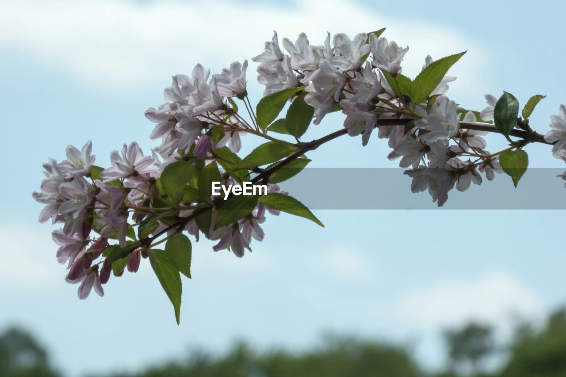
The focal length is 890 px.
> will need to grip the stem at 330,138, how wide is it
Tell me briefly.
About 4 millimetres, judging by the image.
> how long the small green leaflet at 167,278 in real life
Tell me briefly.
45 millimetres end to end.
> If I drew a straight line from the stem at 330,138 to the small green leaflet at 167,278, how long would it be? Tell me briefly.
roughly 128 millimetres
